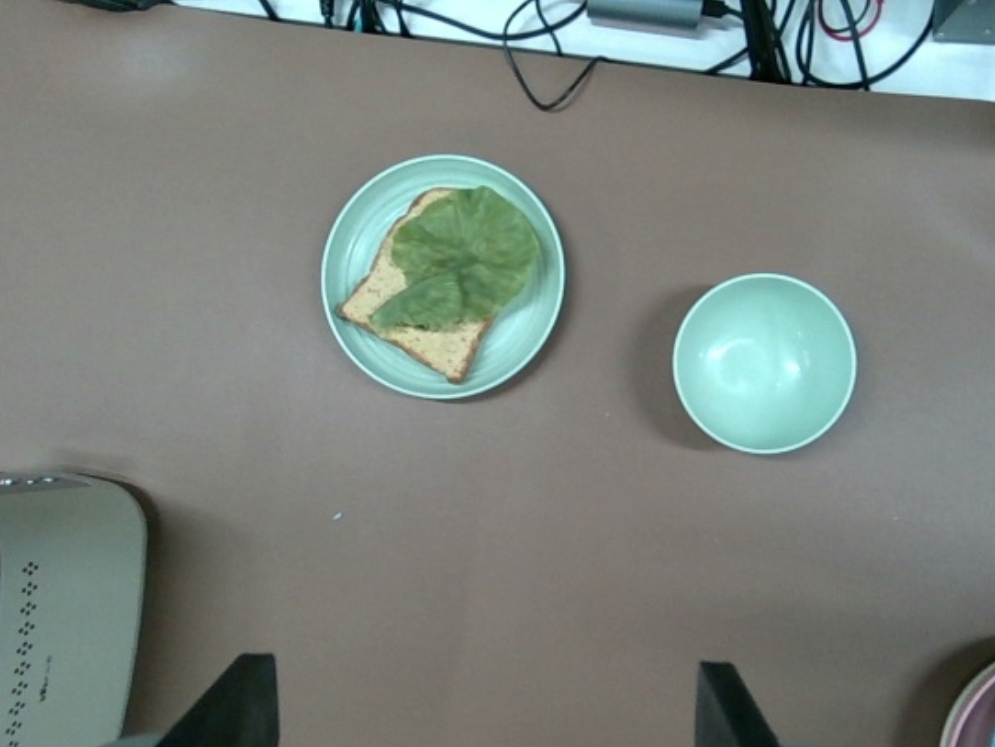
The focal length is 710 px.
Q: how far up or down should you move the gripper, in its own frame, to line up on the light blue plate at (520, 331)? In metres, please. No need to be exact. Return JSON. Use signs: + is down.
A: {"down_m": -0.11}
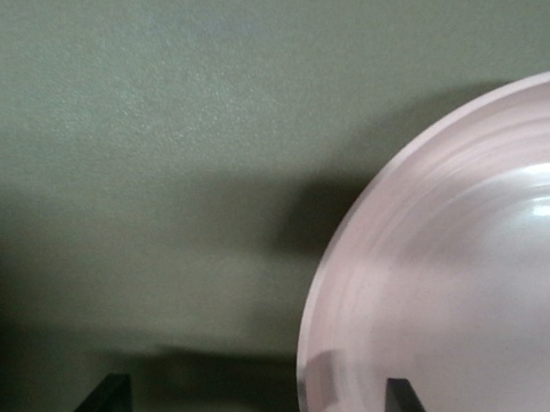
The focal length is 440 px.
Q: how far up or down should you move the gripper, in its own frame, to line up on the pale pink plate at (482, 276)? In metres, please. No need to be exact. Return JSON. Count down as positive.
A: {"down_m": -0.05}
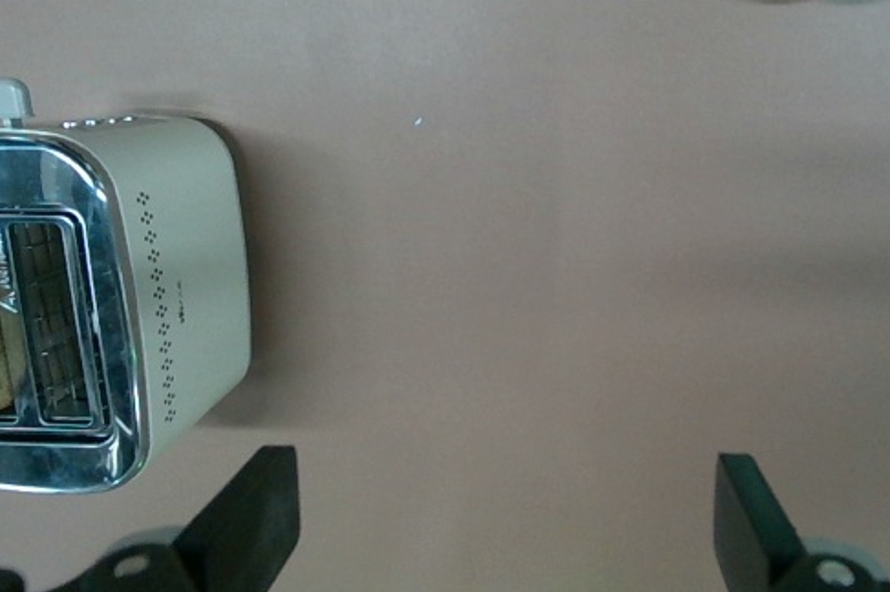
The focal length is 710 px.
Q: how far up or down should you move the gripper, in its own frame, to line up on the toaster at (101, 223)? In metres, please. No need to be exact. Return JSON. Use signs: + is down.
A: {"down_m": -0.04}
